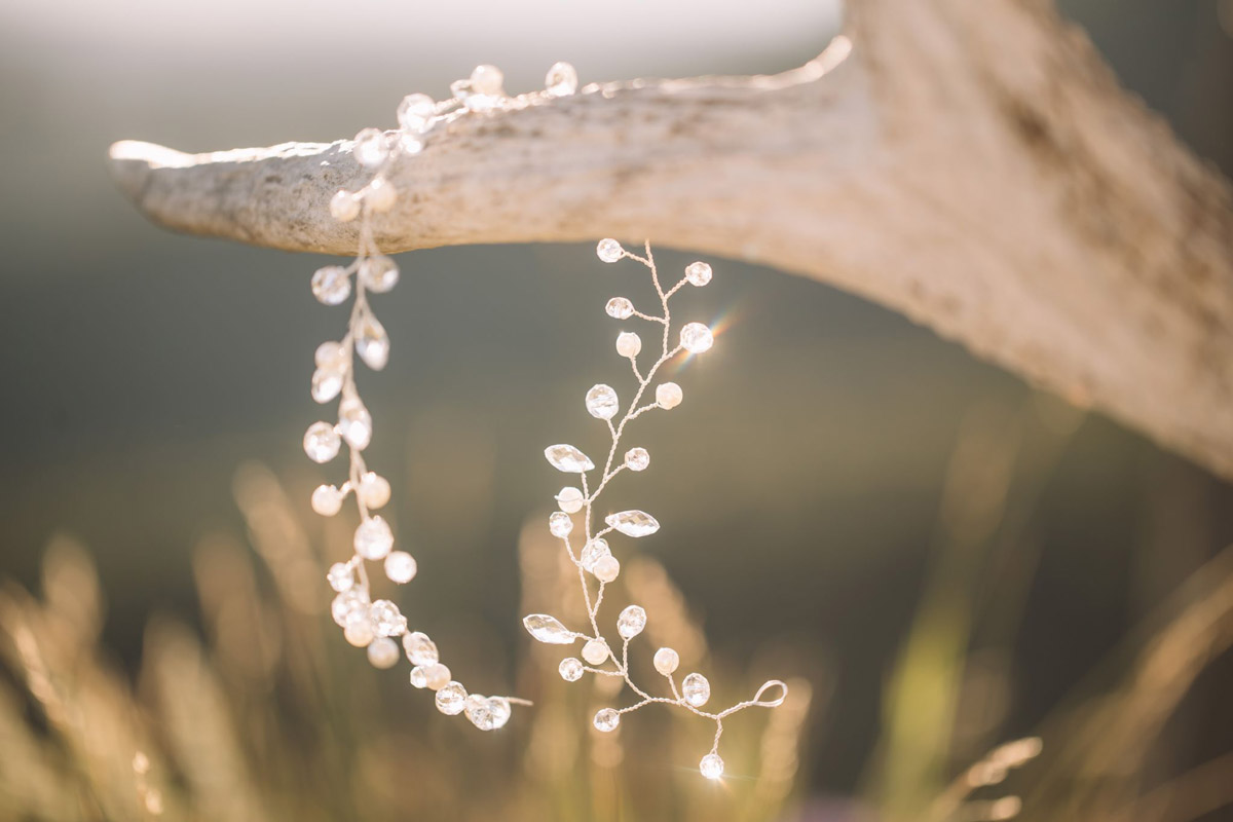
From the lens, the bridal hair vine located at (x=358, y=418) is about 0.210 m away.
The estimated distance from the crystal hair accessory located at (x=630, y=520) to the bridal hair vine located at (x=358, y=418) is 0.071 m.
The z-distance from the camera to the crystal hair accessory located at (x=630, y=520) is 0.240 m.
